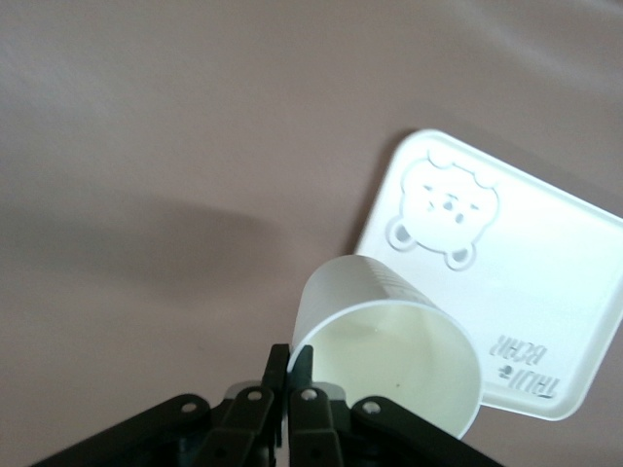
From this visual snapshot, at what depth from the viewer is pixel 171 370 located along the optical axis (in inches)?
12.10

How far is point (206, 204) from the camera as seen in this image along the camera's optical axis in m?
0.288

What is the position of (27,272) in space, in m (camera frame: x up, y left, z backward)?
(-0.025, 0.207, -0.269)

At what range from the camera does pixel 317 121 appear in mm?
294

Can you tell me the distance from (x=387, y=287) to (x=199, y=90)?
209 millimetres

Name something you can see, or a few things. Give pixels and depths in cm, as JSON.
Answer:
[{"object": "tray", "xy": [506, 272], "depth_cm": 35.9}]

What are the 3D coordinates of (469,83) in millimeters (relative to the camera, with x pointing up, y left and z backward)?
(131, -131, -317)

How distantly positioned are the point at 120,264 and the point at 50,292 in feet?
0.174

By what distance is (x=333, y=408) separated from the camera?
122 millimetres

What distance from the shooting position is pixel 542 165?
0.348 meters

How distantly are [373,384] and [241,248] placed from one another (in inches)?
6.26

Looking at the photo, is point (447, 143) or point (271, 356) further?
point (447, 143)

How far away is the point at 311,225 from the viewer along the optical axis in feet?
1.016

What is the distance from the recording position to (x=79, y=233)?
27.2 cm

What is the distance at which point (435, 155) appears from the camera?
1.041ft

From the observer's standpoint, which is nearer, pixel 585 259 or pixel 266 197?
pixel 266 197

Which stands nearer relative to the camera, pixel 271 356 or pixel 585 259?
pixel 271 356

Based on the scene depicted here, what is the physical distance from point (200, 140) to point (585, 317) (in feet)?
1.374
